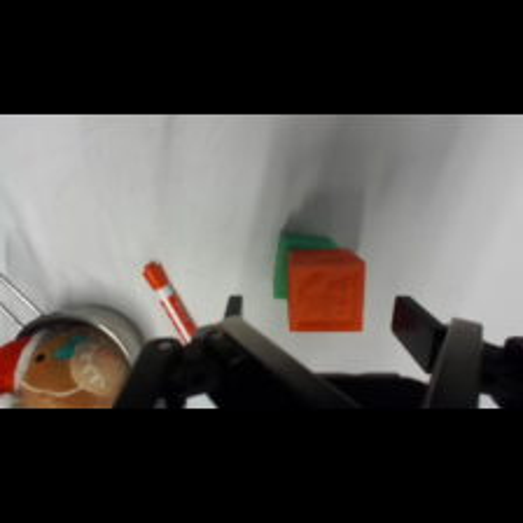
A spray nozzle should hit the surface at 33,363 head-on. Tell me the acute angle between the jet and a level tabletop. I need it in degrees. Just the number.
52
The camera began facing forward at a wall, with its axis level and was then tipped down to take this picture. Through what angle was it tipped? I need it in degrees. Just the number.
75
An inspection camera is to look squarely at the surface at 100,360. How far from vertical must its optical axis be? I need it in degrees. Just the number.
63
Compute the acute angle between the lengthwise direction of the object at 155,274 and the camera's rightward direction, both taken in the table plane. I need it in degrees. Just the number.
65
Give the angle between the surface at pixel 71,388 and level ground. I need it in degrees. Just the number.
23
